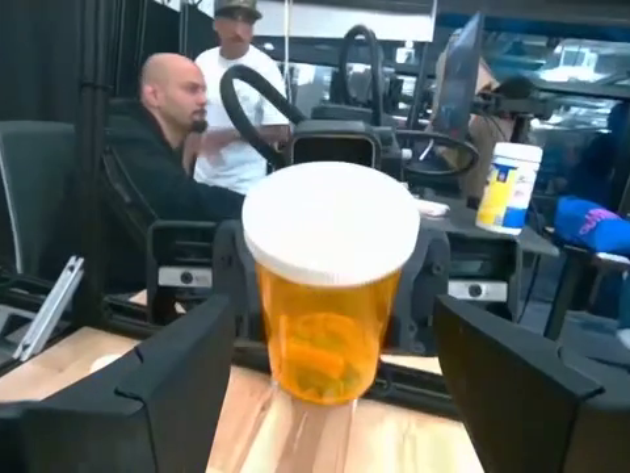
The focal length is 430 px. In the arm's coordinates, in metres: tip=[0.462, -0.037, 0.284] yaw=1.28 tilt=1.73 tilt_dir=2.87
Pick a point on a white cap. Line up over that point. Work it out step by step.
White cap: pixel (331, 214)
Going straight down, the gripper lands at: (340, 308)
Offset right in the image: about -0.005 m
Offset up in the image: about 0.008 m
Image right, in the arm's axes = (cos(yaw), sin(yaw)) = (cos(1.28), sin(1.28)) = (0.287, 0.958)
Image up, in the arm's axes = (-sin(yaw), cos(yaw)) = (-0.958, 0.287)
Move = offset right * image right + offset up * image up = -0.005 * (0.287, 0.958) + 0.008 * (-0.958, 0.287) = (-0.009, -0.002) m
Goal = tip + move = (0.462, -0.037) + (-0.009, -0.002) = (0.453, -0.039) m
Length of the move = sqrt((-0.009)^2 + (-0.002)^2) = 0.009 m
Already lined up (within 0.02 m)? 0.009 < 0.02, so yes
